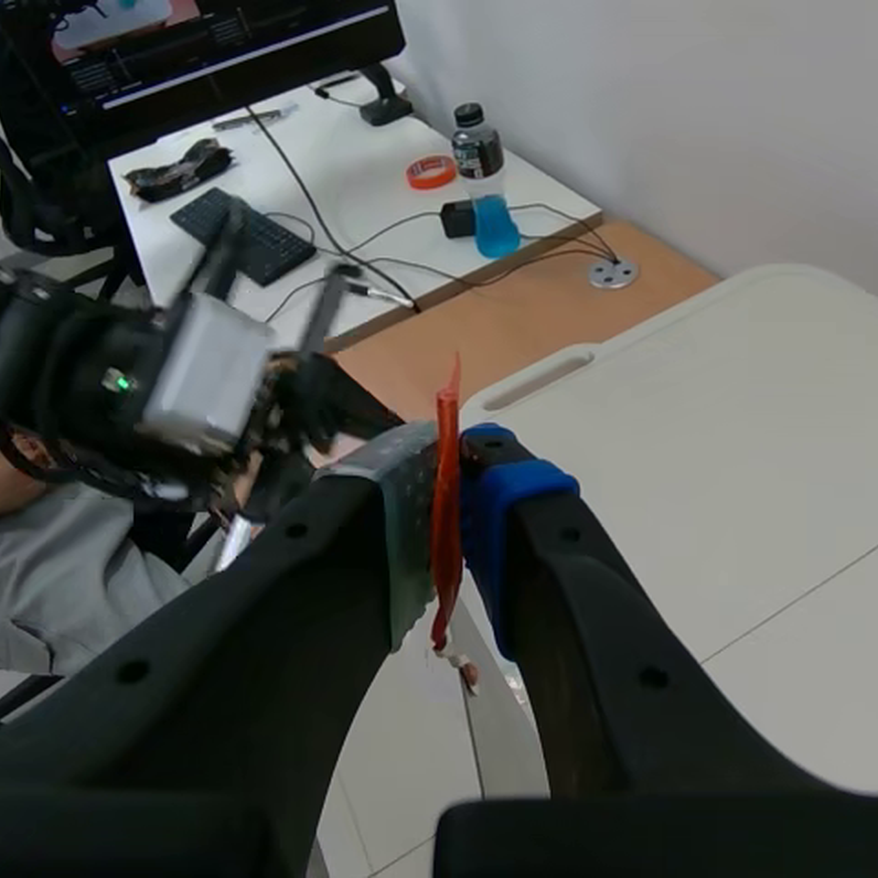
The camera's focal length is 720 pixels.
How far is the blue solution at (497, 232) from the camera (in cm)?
109.2
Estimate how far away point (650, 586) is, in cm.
44.9
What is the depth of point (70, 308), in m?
0.279
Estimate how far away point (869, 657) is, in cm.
39.4
